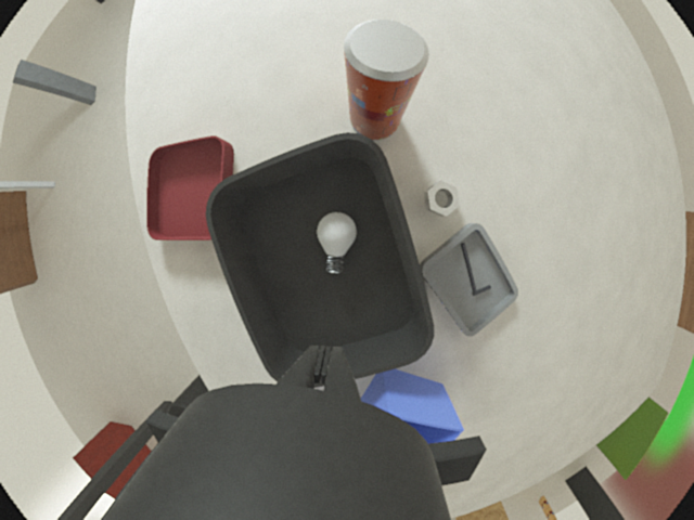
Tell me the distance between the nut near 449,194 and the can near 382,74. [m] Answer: 0.159 meters
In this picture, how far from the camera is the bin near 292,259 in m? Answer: 0.271 meters
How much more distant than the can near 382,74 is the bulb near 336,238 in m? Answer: 0.110 meters
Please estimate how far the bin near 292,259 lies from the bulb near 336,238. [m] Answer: 0.068 meters
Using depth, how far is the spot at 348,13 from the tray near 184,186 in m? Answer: 0.304 meters
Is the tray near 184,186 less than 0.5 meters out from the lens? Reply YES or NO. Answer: YES
